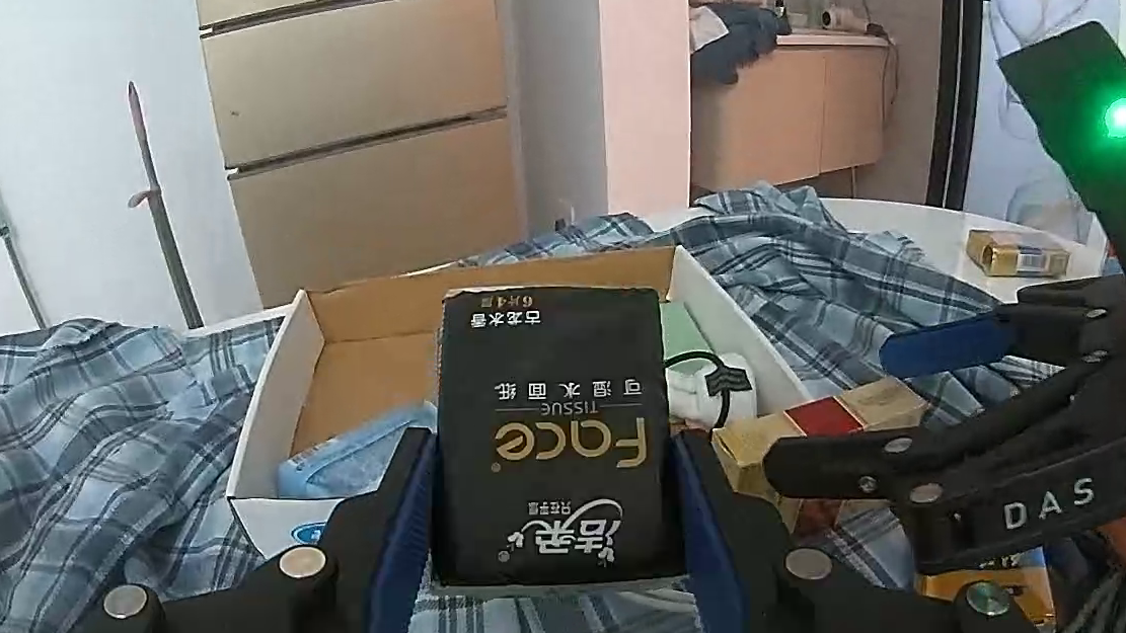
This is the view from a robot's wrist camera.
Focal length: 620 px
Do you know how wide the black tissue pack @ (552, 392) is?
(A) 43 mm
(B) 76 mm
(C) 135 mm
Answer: (A)
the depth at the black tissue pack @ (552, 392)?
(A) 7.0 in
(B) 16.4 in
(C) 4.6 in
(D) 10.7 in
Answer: (C)
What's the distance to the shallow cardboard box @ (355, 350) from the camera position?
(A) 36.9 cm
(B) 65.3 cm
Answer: (A)
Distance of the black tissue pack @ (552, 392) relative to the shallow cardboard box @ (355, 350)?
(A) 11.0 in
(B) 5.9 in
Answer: (A)
